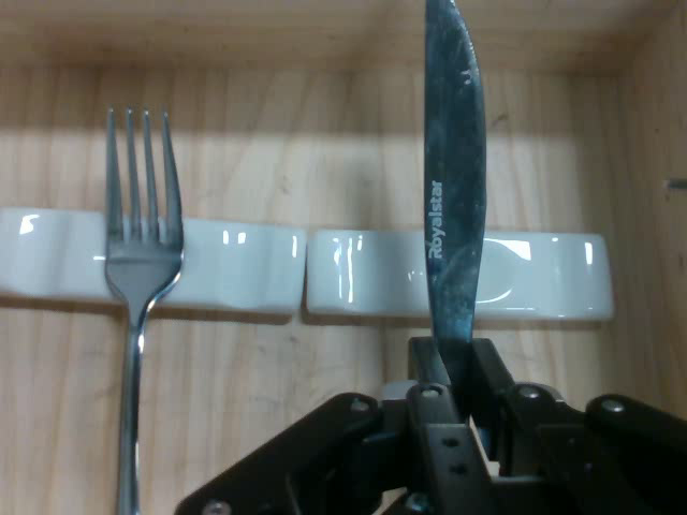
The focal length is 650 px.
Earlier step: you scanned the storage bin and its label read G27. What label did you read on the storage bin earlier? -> The storage bin's label read G27.
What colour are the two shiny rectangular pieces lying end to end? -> Glossy white
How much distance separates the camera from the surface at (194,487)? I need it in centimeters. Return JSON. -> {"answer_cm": 22.9}
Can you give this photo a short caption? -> A black gripper holds a table knife above a wooden surface, with a fork resting on a glossy holder to the left.
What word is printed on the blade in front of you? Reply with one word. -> Royalstar
